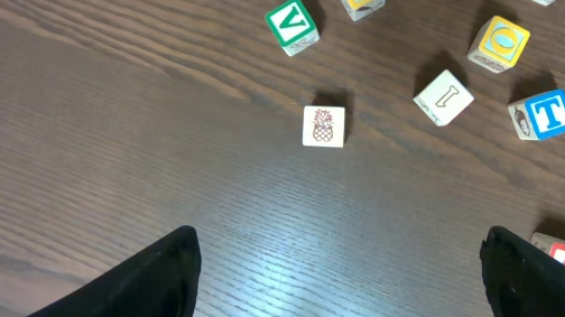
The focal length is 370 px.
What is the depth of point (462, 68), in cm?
29.7
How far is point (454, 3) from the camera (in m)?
0.300
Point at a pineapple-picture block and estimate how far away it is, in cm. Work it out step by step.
Location: (324, 118)
Opposite edges: (303, 125), (344, 127)
Apparent size = sqrt((344 - 303)^2 + (127 - 125)^2) = 41 px
Real size ≈ 3.1 cm
Distance from the camera = focal length * real size / apparent size = 370 * 3.1 / 41 = 28.0 cm
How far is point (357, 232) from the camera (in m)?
0.296
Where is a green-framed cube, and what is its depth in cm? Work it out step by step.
Location: (288, 19)
Opposite edges: (276, 37), (309, 16)
Apparent size = sqrt((309 - 276)^2 + (37 - 16)^2) = 39 px
Real size ≈ 3.0 cm
Distance from the camera = focal length * real size / apparent size = 370 * 3.0 / 39 = 28.5 cm
